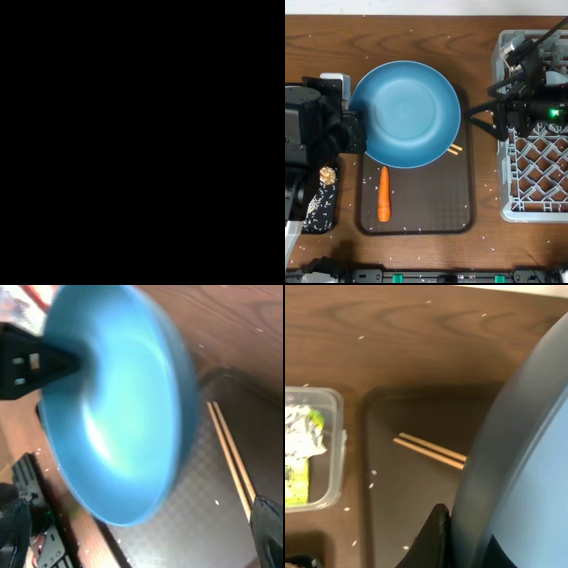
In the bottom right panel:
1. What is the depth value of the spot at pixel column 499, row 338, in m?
~0.501 meters
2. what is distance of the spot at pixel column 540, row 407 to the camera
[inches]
~2.3 inches
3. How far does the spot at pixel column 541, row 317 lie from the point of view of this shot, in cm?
~54.3 centimeters
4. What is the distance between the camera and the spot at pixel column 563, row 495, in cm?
~10.9 centimeters
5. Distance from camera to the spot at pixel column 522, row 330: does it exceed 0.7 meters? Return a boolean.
false
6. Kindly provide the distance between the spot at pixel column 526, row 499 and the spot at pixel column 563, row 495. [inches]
~0.9 inches
